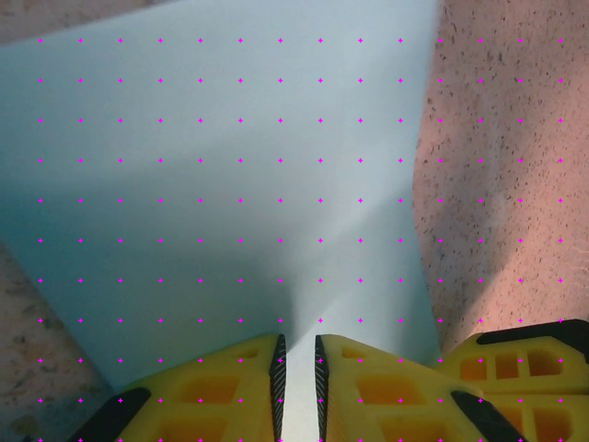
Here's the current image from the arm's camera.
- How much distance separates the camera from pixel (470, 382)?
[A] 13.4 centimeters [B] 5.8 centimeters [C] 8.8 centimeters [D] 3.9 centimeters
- A
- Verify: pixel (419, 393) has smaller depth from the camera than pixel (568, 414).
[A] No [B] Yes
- B
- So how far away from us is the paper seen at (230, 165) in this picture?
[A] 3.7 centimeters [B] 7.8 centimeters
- B
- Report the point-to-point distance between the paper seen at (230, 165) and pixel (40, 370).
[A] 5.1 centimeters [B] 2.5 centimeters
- A
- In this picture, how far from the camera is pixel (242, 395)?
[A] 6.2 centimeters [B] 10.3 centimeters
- A
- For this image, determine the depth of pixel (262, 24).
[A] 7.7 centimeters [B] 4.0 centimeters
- A
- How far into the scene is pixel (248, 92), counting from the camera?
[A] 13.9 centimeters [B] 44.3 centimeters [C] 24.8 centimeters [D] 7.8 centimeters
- D
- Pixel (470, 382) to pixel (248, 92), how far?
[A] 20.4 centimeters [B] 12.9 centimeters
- B
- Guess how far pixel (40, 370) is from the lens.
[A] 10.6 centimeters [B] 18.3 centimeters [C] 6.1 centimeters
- C
